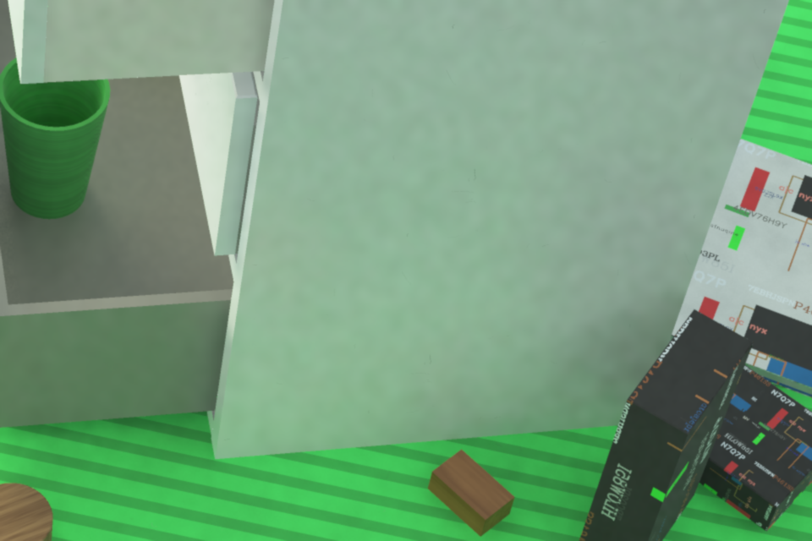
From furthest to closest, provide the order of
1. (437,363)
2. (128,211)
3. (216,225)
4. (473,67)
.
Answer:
(128,211) → (437,363) → (216,225) → (473,67)

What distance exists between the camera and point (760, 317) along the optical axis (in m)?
1.846

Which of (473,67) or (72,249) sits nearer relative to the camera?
(473,67)

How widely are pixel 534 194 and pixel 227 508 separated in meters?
0.293

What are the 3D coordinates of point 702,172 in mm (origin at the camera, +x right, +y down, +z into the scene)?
(171, -56, 1592)

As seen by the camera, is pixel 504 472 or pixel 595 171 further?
pixel 504 472

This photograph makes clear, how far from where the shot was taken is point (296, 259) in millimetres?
1581

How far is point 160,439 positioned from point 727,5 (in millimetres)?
479

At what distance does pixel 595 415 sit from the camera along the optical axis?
5.812ft

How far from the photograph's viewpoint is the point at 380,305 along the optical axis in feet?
5.356

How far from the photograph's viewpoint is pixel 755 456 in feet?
5.741

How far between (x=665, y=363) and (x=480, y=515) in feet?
0.554

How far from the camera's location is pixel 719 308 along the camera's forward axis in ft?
6.055

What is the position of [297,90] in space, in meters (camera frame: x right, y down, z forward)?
(-0.058, -0.096, 1.466)

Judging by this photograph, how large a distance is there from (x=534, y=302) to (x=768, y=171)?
334mm

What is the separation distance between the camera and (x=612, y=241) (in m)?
1.627

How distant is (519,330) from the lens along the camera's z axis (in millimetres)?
1681
